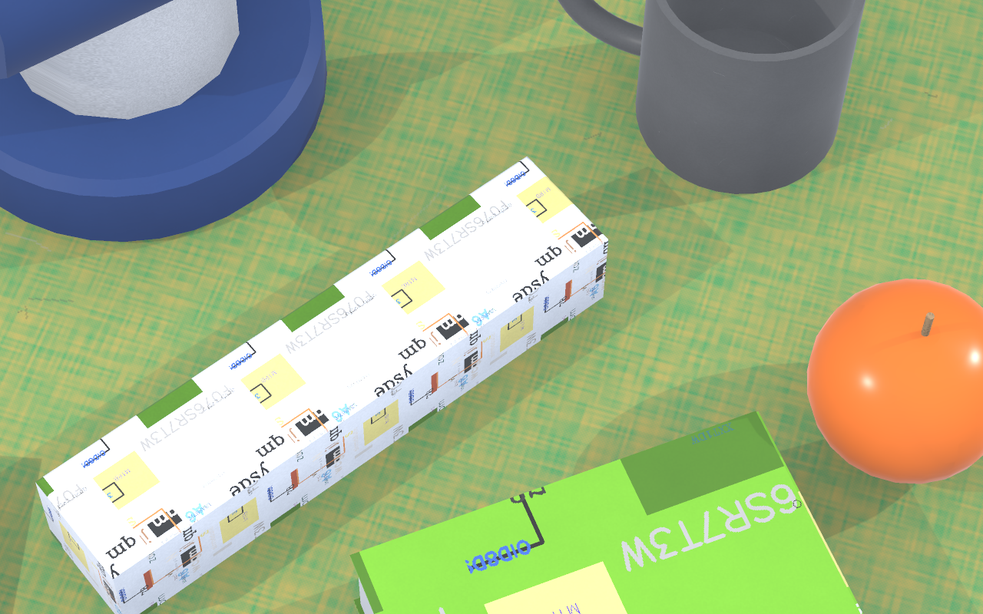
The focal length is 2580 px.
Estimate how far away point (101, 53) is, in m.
0.82
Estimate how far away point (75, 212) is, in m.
0.85
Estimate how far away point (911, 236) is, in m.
0.87
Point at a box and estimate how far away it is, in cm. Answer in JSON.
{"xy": [323, 390], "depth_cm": 79.5}
